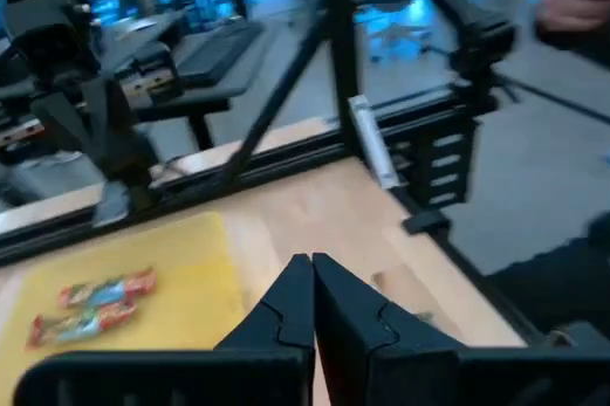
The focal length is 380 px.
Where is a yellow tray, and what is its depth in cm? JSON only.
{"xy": [190, 312], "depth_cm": 44.6}
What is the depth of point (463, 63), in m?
0.631
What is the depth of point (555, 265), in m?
0.654
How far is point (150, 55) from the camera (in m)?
0.358
